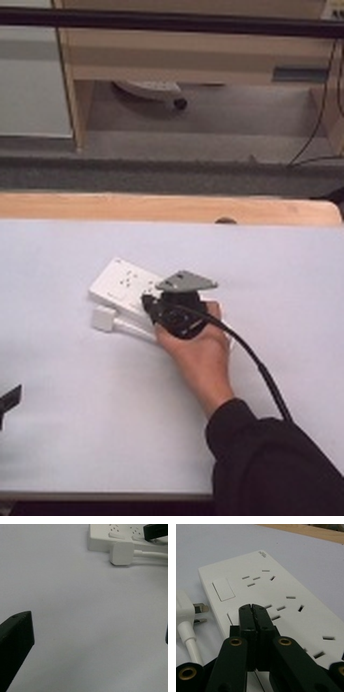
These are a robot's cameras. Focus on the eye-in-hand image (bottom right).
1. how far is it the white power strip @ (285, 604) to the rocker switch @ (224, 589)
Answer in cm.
5.7
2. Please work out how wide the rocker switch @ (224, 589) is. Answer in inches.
0.5
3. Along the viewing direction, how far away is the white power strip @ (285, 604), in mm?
126
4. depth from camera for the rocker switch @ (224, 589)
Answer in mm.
143
